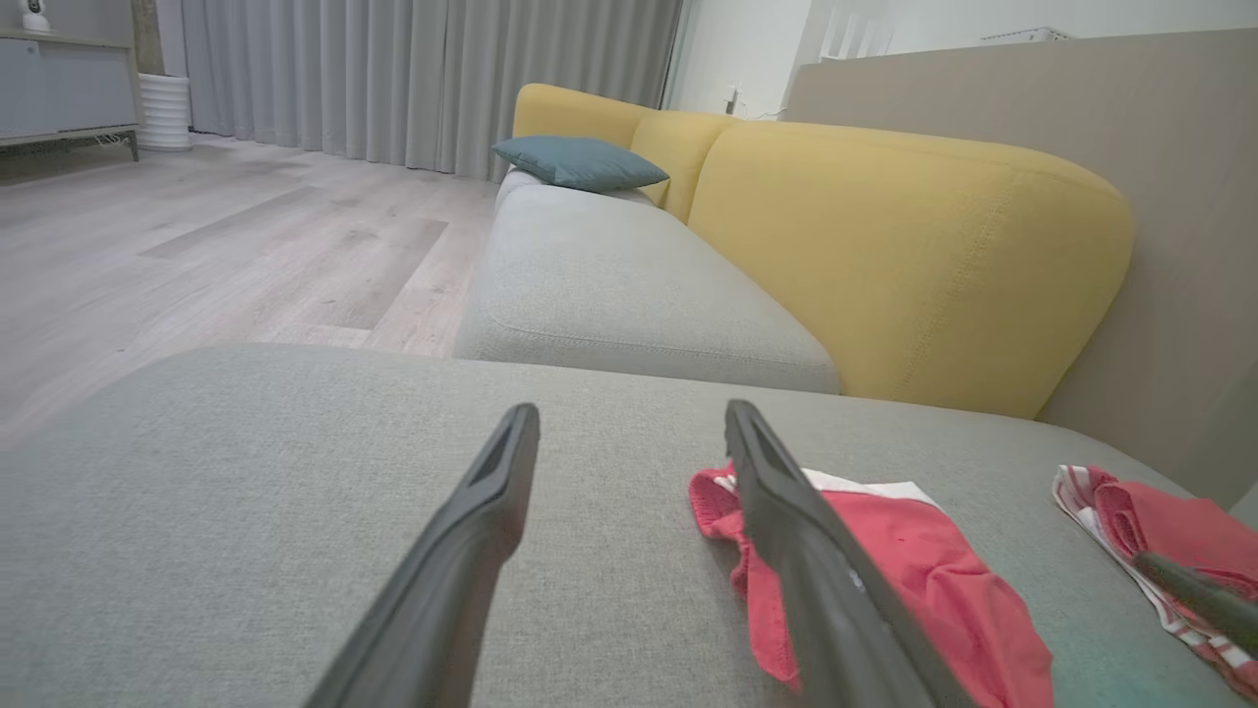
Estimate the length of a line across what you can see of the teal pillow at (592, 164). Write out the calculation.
True size: about 61.8 cm
Edges: (497, 153), (666, 174)
Apparent size = sqrt((666 - 497)^2 + (174 - 153)^2) = 170 px
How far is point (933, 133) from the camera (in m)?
1.04
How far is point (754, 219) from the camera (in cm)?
115.1
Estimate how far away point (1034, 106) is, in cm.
82.2
